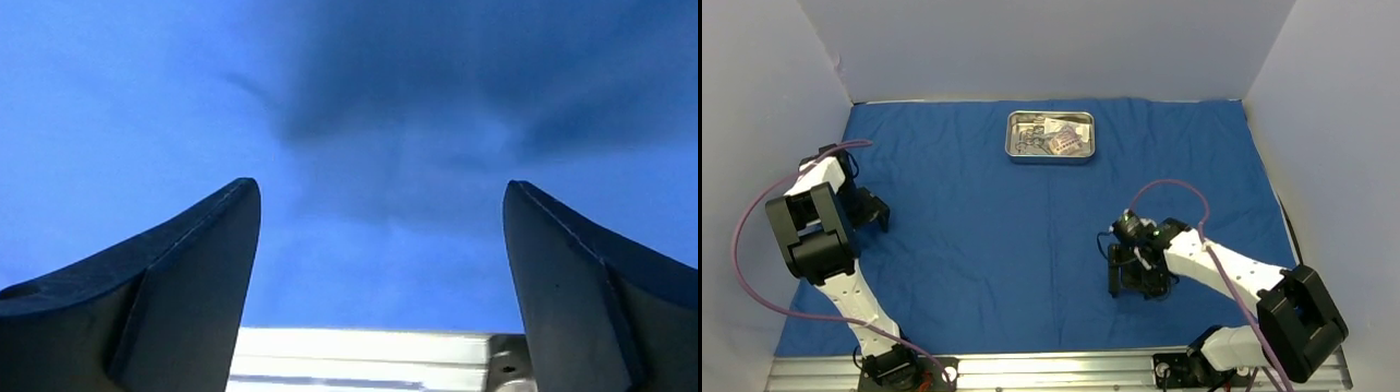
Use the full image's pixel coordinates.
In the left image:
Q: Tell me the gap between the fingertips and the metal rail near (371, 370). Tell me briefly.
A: Roughly 6 in.
